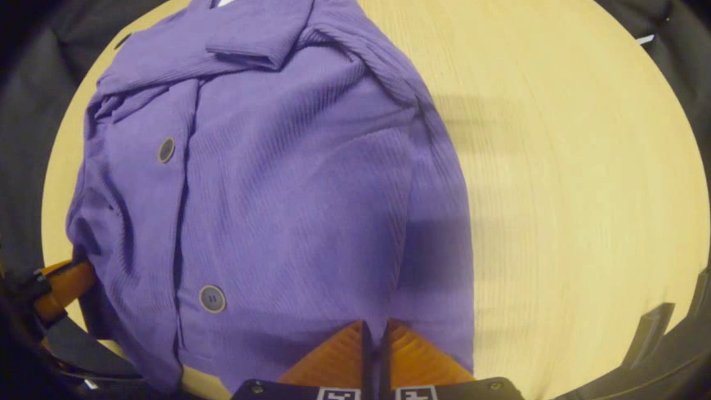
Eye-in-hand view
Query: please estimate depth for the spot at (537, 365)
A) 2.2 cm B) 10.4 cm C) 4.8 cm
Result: B) 10.4 cm
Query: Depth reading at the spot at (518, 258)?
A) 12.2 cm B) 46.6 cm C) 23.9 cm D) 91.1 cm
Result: A) 12.2 cm
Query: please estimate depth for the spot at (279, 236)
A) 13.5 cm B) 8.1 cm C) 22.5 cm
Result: A) 13.5 cm
